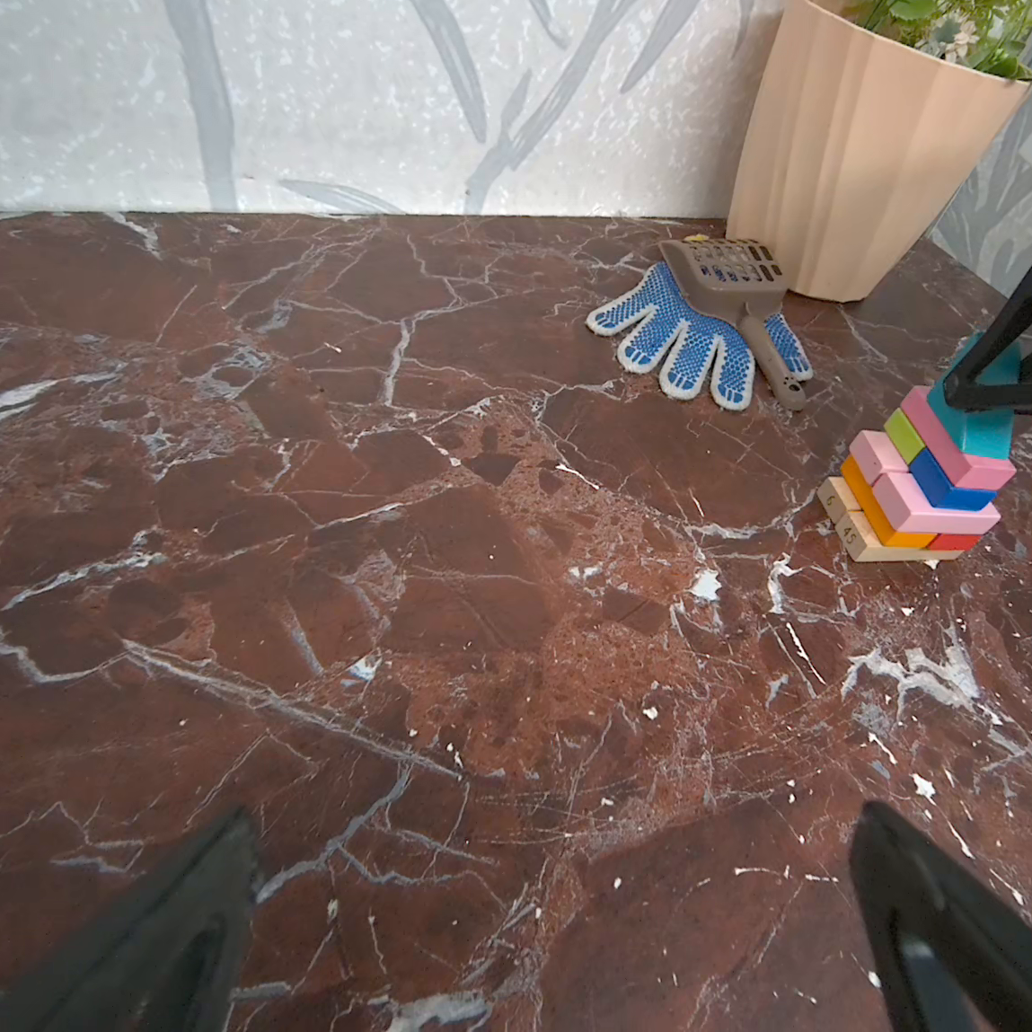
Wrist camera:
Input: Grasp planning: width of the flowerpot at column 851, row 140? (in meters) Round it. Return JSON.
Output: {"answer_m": 0.17}
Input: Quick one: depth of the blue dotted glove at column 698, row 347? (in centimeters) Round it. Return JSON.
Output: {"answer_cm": 45}
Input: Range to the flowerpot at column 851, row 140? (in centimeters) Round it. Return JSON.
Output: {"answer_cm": 45}
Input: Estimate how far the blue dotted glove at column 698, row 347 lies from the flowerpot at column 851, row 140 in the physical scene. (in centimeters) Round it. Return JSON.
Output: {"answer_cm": 18}
